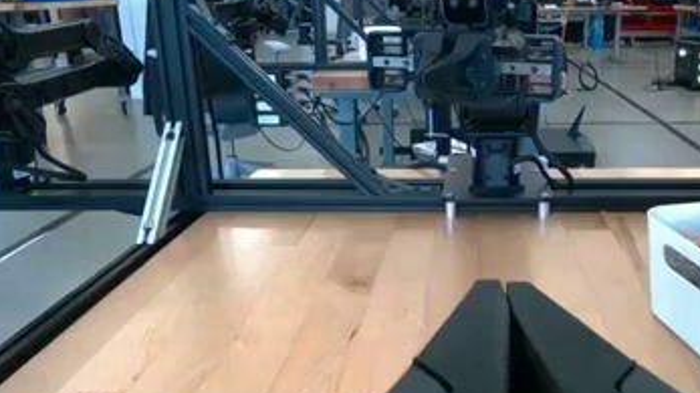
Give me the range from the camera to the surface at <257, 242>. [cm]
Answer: 70 centimetres
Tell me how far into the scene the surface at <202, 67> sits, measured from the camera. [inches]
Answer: 32 inches
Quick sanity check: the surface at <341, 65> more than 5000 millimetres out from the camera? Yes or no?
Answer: no
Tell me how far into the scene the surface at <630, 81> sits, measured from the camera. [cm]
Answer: 457 centimetres
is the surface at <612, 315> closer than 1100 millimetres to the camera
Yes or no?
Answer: yes
